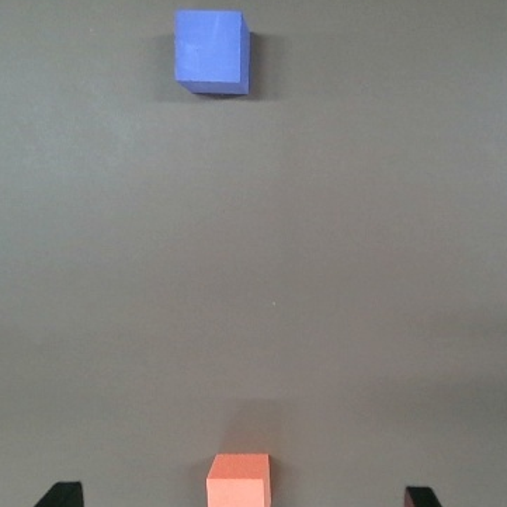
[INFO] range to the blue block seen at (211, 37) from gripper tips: 43.6 cm.
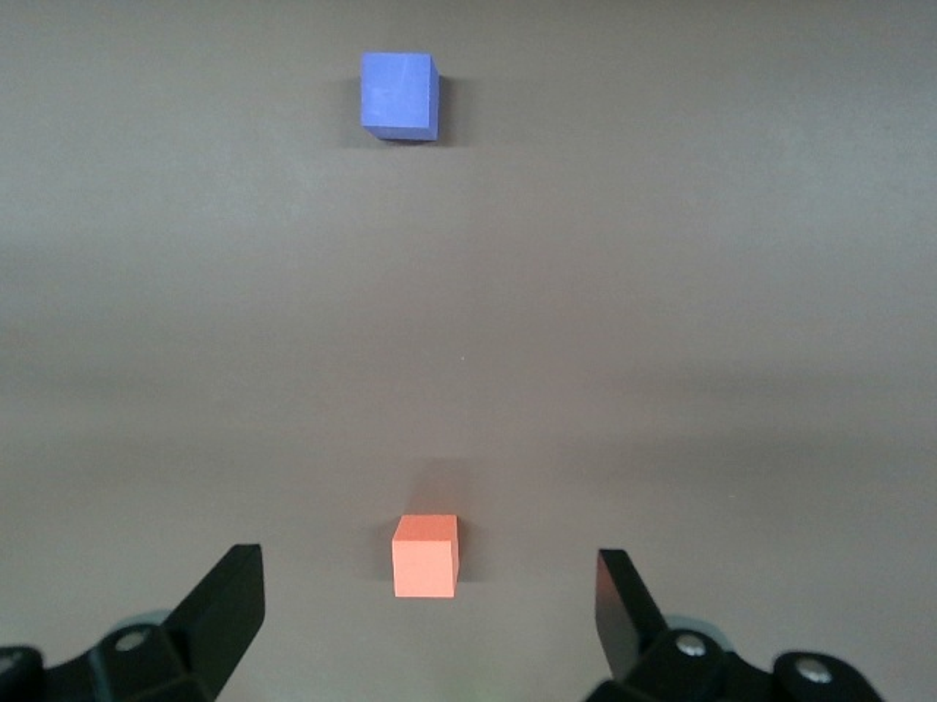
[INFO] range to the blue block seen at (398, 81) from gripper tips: 43.6 cm.
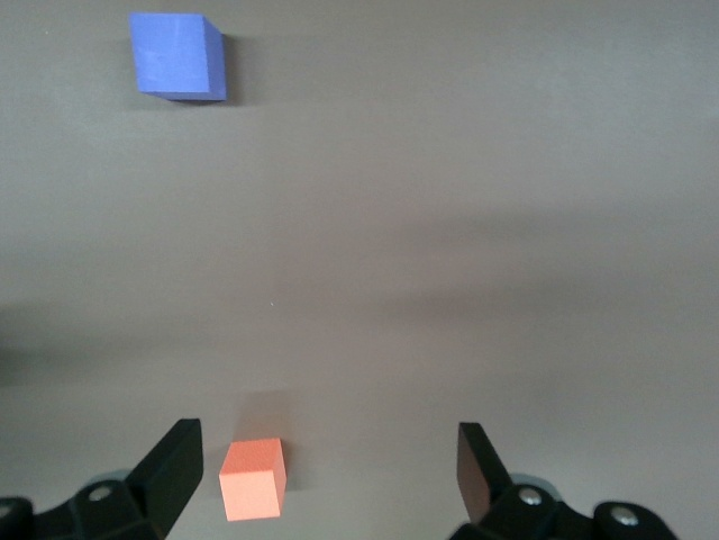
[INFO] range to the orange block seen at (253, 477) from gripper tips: 37.6 cm.
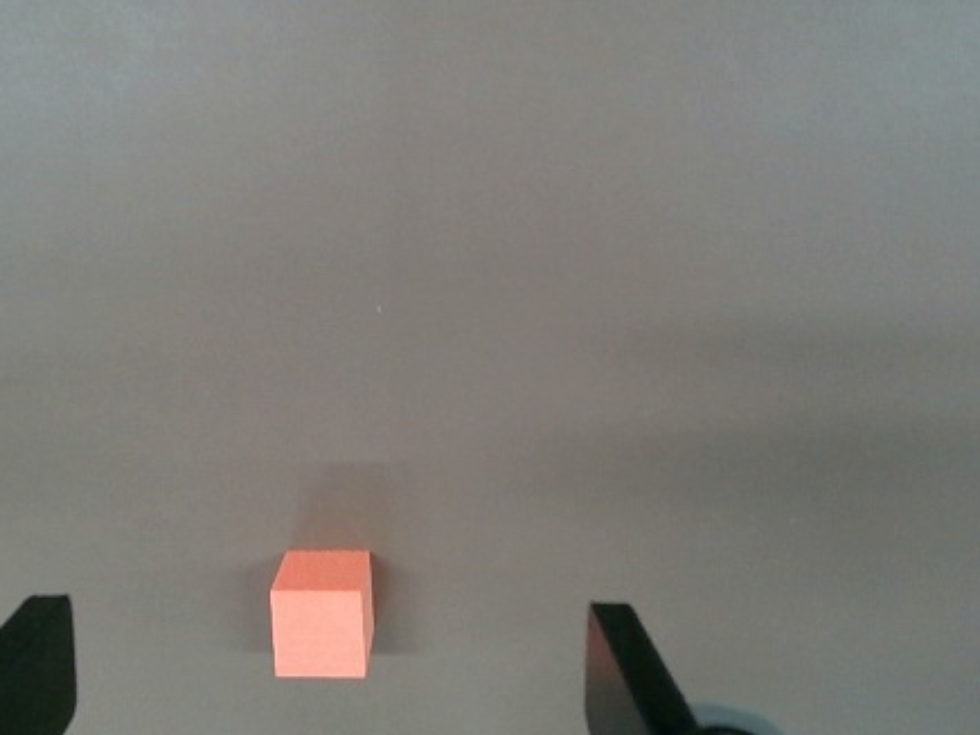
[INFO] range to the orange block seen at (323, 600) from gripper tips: 42.7 cm.
